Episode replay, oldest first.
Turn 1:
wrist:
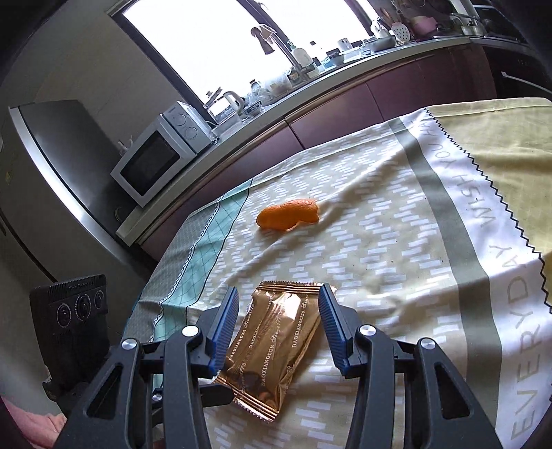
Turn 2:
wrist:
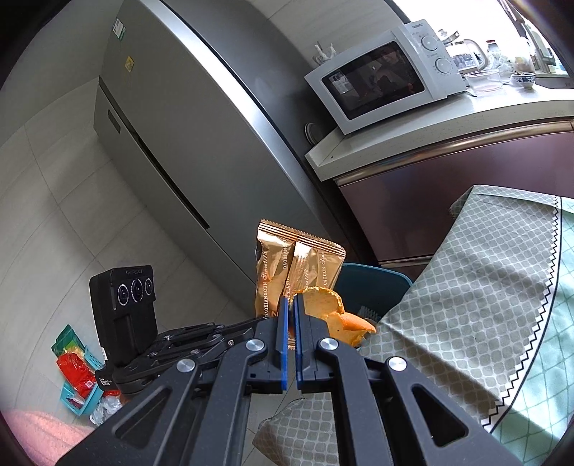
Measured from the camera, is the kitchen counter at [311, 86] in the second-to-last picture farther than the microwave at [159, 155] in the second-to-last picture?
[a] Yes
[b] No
[b] No
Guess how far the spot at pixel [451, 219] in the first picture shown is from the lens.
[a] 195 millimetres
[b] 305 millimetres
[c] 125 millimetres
[c] 125 millimetres
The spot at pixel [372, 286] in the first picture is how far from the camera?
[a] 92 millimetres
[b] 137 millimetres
[b] 137 millimetres
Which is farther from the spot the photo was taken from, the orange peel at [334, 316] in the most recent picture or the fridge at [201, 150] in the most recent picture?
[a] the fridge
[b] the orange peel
[a] the fridge
